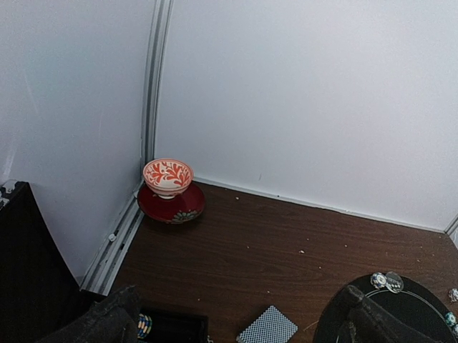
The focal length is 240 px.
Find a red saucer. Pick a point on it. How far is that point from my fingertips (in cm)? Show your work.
Where the fingertips would meet: at (237, 303), depth ≈ 9.3 cm
Red saucer: at (184, 207), depth ≈ 54.6 cm
Ahead = object depth − fingertip depth = 54.6 − 9.3 = 45.3 cm
Right of the fingertips ≈ -11.7 cm
Down from the fingertips ≈ 1.3 cm
Distance = √(ahead² + right² + down²) = √(45.3² + (-11.7)² + 1.3²) = 46.8 cm
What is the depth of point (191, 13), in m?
0.44
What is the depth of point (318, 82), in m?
0.51
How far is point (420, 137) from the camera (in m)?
0.55
